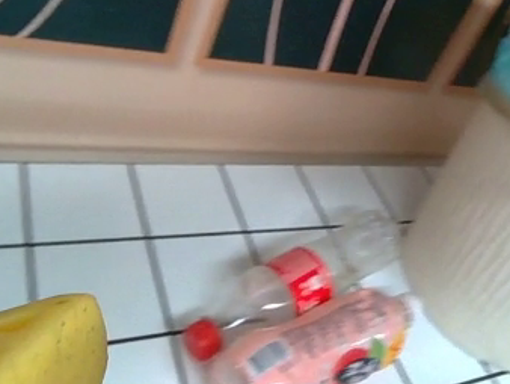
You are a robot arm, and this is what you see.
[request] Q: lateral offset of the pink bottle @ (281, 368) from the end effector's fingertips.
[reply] 4.6 centimetres to the left.
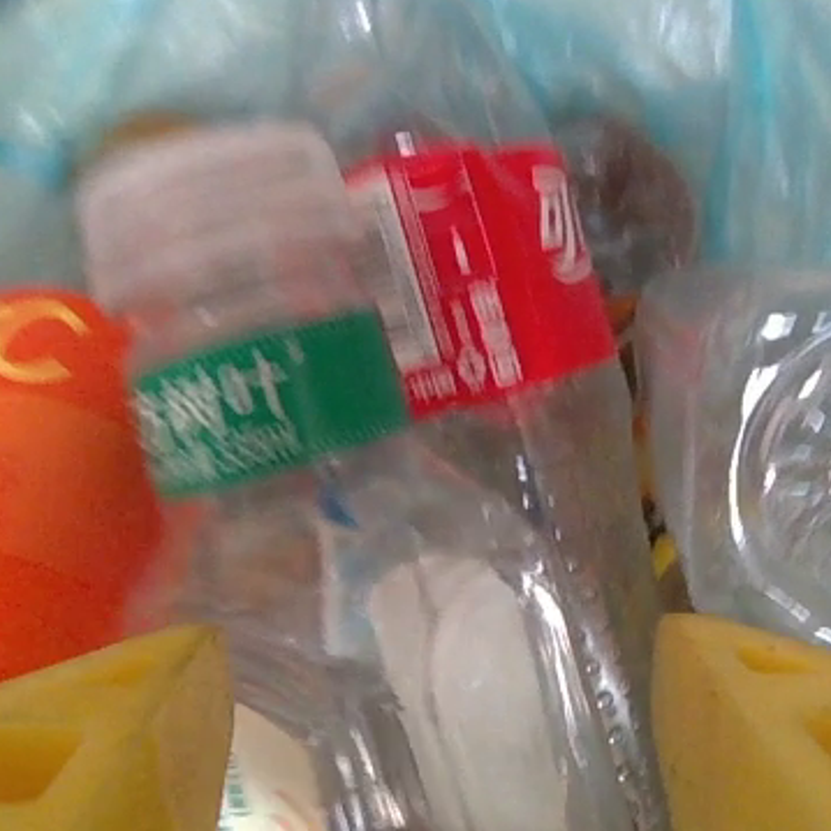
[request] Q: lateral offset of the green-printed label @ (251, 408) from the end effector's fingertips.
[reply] 2.5 centimetres to the left.
